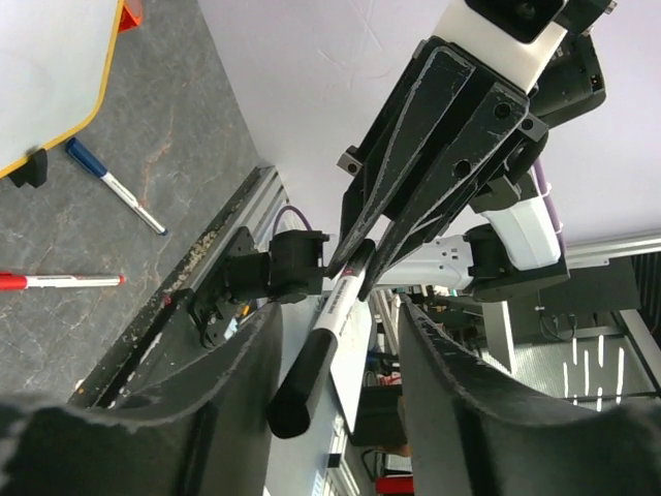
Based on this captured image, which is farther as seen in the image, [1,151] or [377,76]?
[377,76]

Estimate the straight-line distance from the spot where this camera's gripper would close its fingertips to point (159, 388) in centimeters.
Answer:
7.9

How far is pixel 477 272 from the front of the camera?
1.831 ft

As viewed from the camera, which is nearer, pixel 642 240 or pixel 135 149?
pixel 135 149

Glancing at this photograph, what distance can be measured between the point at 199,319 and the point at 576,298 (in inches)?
33.02

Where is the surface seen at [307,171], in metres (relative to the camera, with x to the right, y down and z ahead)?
(-0.044, -0.147, 0.859)

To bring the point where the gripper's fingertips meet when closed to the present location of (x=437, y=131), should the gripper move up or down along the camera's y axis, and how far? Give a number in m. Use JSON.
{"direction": "up", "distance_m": 0.077}

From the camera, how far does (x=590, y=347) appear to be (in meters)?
4.166

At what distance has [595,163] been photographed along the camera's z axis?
0.754 m

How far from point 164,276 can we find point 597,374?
4479mm

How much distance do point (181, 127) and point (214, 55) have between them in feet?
0.626

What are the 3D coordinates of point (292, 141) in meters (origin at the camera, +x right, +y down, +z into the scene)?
(-0.069, -0.197, 0.826)

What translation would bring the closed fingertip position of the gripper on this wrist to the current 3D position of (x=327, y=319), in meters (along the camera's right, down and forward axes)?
(-0.004, 0.005, 0.004)

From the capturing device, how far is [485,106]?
212 millimetres

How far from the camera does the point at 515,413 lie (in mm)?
41

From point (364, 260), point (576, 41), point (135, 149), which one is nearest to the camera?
point (364, 260)

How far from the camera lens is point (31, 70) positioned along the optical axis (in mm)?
297

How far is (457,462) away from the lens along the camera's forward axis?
0.197ft

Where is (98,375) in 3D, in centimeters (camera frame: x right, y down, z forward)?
(-20.9, 11.5, 40.8)

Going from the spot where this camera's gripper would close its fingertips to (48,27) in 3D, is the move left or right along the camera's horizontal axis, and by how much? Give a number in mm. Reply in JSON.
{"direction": "left", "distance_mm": 183}

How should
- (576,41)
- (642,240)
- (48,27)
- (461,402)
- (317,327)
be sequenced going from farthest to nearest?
(642,240) > (48,27) > (576,41) > (317,327) > (461,402)

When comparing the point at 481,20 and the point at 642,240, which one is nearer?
the point at 481,20

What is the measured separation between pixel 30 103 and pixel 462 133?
0.956ft

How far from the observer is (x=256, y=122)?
815 mm

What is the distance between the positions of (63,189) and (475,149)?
358mm

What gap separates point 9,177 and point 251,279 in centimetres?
30.0

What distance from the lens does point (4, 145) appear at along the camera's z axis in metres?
0.311
